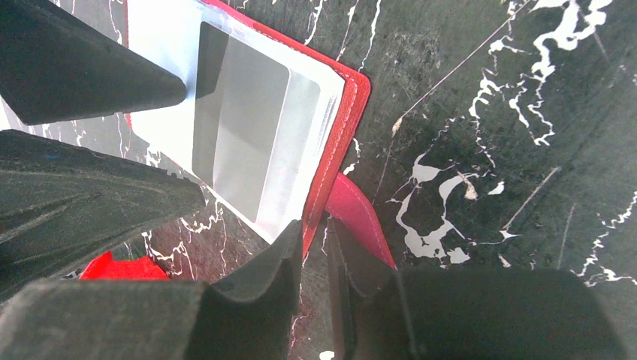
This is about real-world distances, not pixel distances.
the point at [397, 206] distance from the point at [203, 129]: 11.1 centimetres
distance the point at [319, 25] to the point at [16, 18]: 11.9 centimetres
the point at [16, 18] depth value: 12.7 centimetres
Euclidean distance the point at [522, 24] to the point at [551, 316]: 8.5 centimetres
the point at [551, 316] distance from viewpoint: 3.1 centimetres
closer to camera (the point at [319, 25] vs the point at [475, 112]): the point at [475, 112]
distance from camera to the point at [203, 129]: 17.6 centimetres
